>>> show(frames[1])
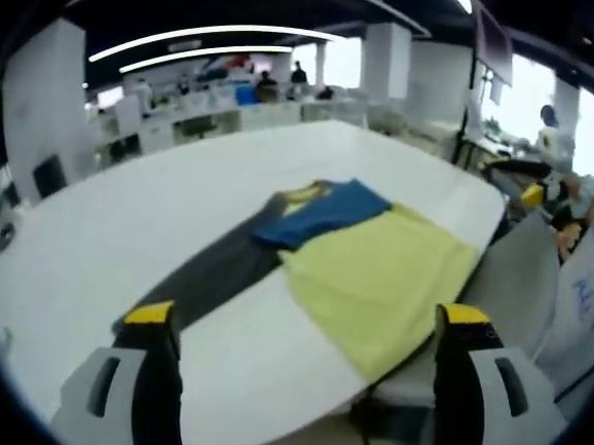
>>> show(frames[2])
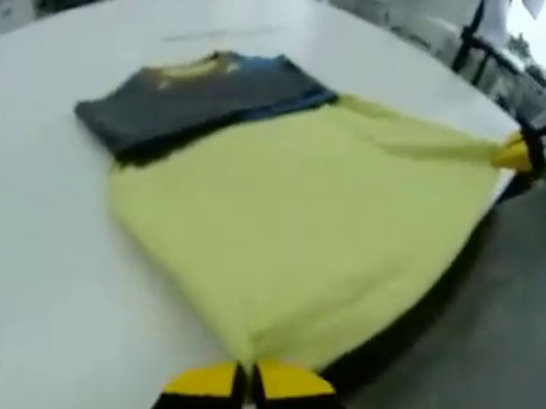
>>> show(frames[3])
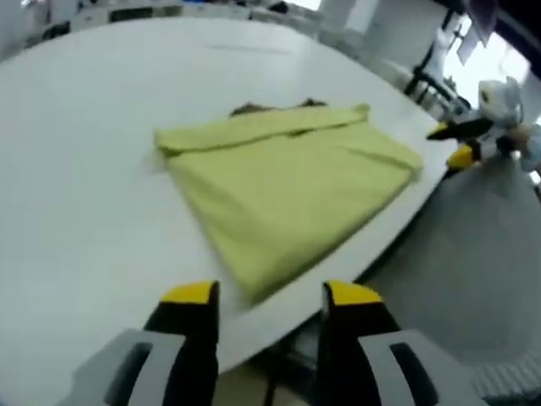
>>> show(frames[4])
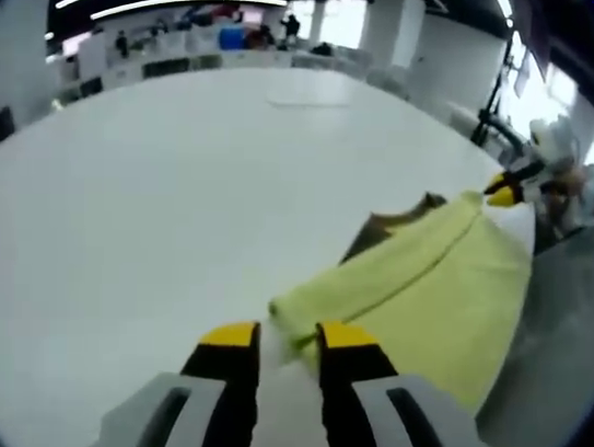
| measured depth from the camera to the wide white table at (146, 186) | 0.222 m. |
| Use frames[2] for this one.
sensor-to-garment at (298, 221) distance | 0.247 m. |
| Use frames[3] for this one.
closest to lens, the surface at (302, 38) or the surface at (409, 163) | The surface at (409, 163). |
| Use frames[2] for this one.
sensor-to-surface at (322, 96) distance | 0.411 m. |
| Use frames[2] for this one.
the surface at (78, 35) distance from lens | 0.529 m. |
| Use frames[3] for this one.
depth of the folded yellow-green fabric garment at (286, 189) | 0.200 m. |
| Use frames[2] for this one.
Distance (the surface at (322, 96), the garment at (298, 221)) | 0.239 m. |
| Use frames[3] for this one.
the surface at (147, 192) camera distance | 0.170 m. |
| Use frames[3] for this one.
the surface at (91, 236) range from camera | 0.130 m. |
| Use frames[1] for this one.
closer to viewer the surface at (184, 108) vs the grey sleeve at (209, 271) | The grey sleeve at (209, 271). |
